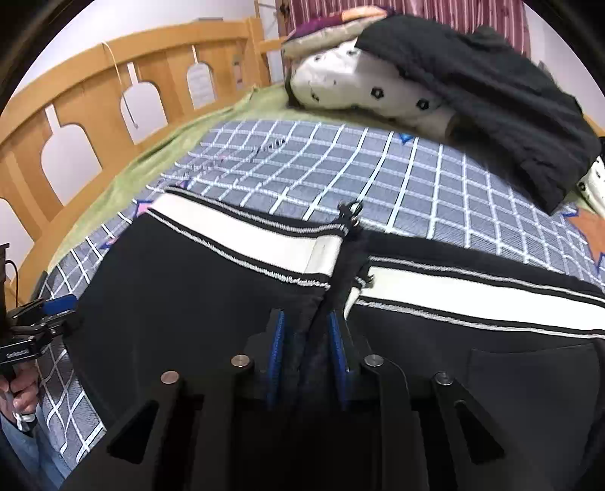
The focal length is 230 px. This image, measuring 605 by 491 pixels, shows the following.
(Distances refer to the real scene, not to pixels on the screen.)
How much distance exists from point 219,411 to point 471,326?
0.17 meters

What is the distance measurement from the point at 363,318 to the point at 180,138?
2.062 ft

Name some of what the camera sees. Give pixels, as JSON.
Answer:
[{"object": "wooden bed rail", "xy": [75, 113]}]

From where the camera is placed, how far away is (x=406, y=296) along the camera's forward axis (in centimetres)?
16.0

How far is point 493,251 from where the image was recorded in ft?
0.60

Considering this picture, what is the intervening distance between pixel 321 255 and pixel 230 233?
0.09 metres

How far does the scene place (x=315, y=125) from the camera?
36.2 centimetres

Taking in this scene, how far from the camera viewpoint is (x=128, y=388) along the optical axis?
4.87 inches

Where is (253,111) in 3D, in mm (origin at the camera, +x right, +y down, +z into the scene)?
(-162, -446, 598)

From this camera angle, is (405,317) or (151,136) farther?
(151,136)

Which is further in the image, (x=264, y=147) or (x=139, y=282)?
(x=264, y=147)

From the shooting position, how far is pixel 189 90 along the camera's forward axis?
0.53m

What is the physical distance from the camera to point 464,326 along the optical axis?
13.7 cm

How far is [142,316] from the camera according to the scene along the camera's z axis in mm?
160

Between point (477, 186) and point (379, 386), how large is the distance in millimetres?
320

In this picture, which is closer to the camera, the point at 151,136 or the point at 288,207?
the point at 288,207

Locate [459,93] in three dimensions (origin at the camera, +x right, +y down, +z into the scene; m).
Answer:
(0.237, -0.255, 0.234)

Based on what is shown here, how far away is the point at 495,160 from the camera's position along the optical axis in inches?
11.00
